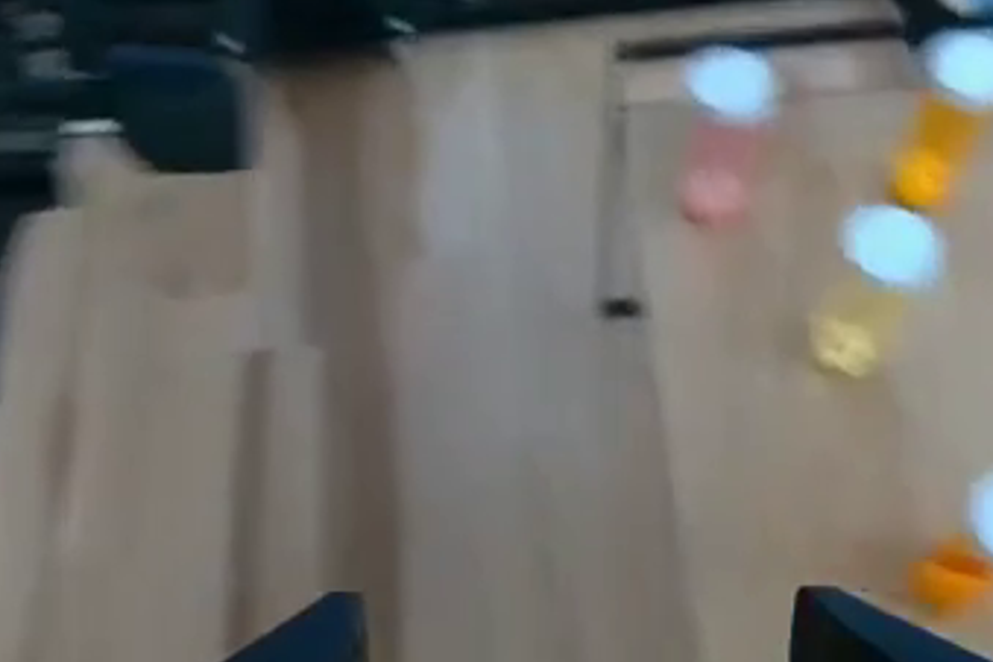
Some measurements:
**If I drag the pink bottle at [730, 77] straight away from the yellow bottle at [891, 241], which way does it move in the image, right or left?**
left

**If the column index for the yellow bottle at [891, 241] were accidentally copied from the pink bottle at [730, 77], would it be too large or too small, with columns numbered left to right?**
too small

